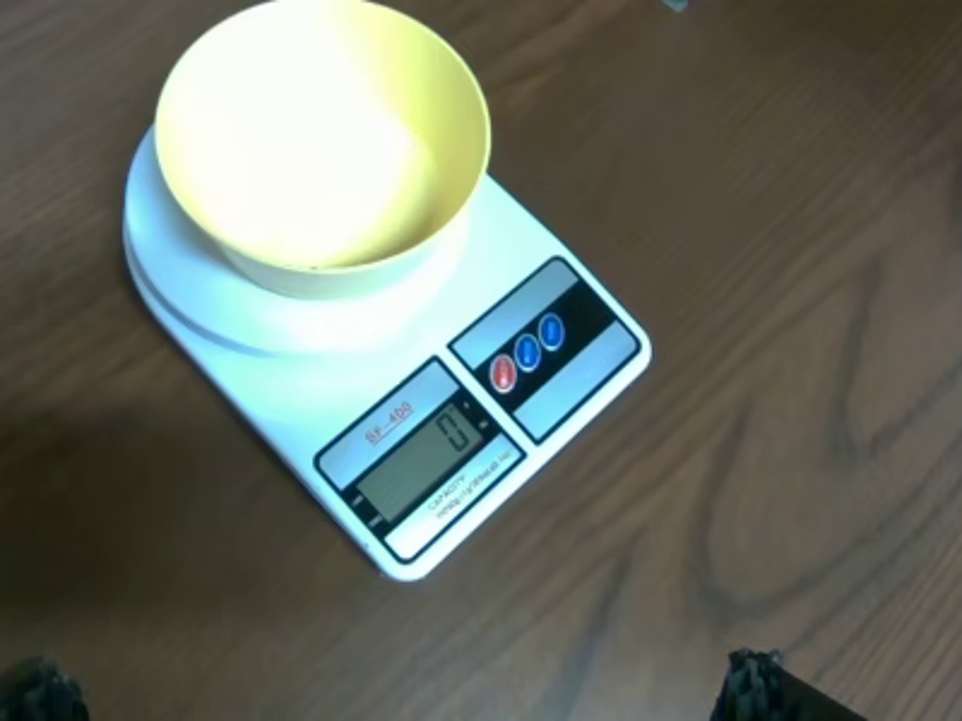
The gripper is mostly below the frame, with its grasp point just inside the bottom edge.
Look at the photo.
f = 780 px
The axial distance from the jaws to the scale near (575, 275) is 26.6 centimeters.
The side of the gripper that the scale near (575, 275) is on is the right.
